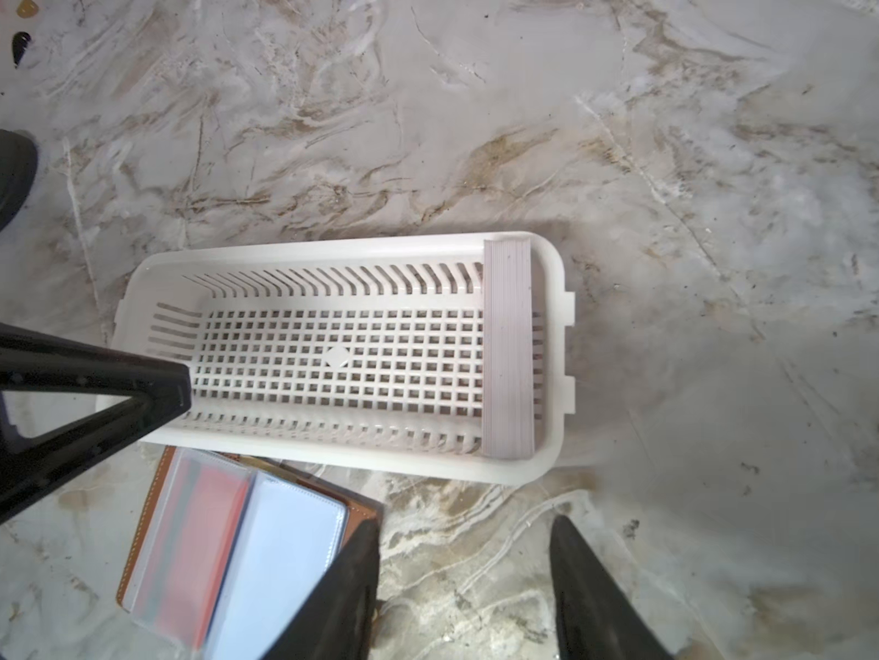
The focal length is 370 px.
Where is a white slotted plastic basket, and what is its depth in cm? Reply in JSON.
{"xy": [327, 337], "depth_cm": 23.4}
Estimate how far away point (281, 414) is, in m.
0.232
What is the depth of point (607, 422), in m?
0.185
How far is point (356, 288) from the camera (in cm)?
23.7
